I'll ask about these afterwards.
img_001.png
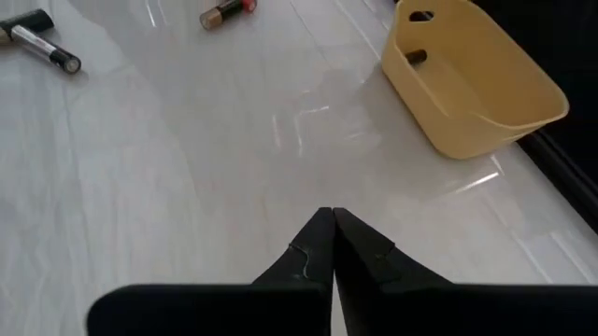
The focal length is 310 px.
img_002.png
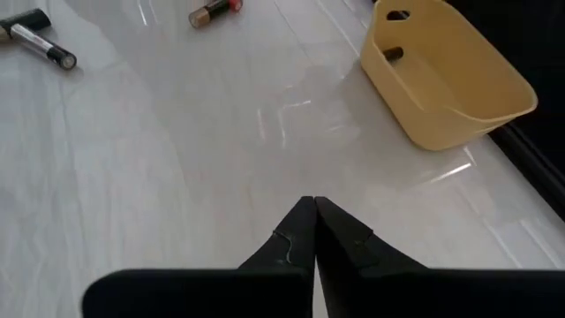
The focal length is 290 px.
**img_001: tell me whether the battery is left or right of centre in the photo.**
left

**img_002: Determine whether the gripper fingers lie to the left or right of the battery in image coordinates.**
right

